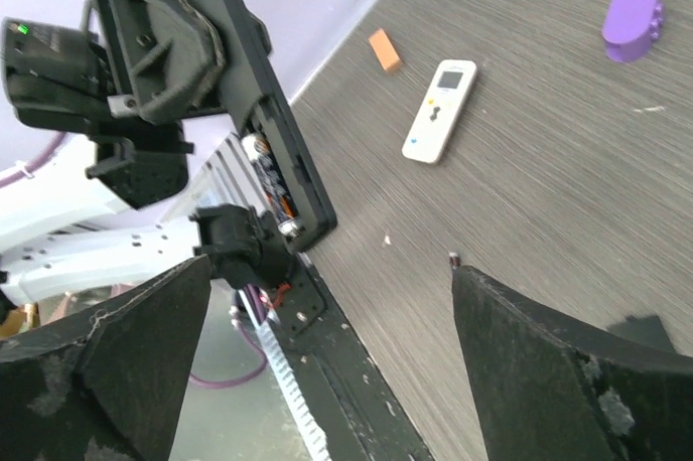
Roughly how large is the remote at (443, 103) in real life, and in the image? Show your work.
Actual span ≈ 13.1 cm
Opposite edges: (418, 160), (462, 61)
Span in the image = √((462 − 418)² + (160 − 61)²) = 108 px
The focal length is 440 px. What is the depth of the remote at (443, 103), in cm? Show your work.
Depth = focal length × actual span ÷ span in the image = 440 × 13.1 ÷ 108 = 53.4 cm
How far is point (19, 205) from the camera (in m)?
0.36
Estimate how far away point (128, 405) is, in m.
0.09
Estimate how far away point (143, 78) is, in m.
0.22
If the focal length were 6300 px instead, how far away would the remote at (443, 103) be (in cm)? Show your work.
Depth = focal length × actual span ÷ span in the image = 6300 × 13.1 ÷ 108 = 764.2 cm
